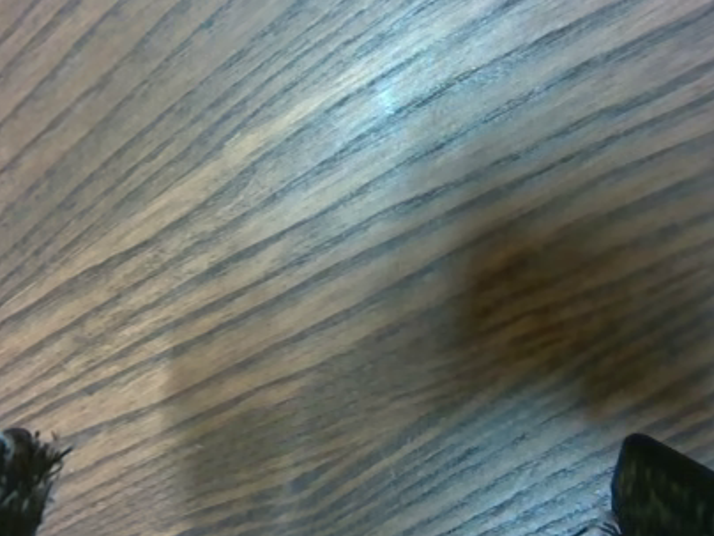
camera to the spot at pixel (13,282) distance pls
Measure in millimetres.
144 millimetres
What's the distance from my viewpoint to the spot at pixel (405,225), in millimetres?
120 millimetres
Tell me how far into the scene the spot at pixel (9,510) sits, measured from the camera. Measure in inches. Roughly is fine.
3 inches
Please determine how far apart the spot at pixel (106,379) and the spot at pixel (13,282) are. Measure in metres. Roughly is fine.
0.04 metres
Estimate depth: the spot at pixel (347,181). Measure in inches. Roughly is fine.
5 inches
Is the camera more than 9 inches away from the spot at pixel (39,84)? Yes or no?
No
